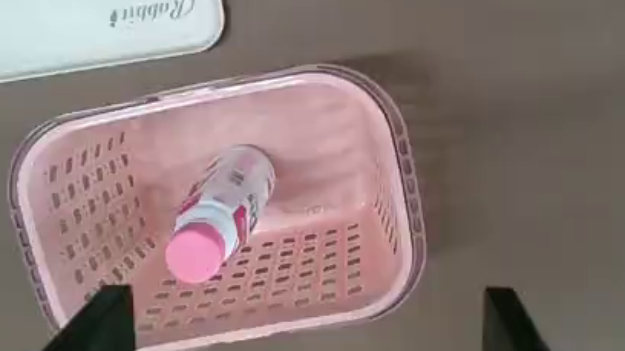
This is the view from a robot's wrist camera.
Give the horizontal offset in the image from the fingertips to the pink basket located at x=389, y=203. Measure in inches.
Answer: 1.5 inches right
Estimate the straight-line distance from the gripper tips to the bottle located at x=219, y=215. Measure in inches.
Answer: 11.5 inches
camera to the pink basket located at x=389, y=203 distance pls
Measure in inches.
Answer: 18.5 inches
